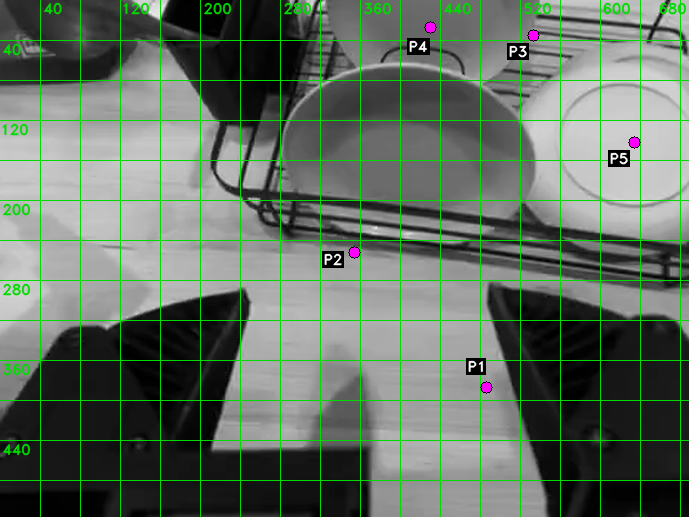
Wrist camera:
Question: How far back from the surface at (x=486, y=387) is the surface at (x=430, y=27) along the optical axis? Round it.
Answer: 7 cm.

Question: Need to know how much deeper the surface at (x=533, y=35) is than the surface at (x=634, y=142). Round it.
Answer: 13 cm.

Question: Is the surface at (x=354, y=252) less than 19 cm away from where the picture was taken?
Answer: No.

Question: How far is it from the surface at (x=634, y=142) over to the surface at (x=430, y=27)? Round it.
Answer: 20 cm.

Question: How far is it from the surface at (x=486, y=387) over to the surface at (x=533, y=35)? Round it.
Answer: 37 cm.

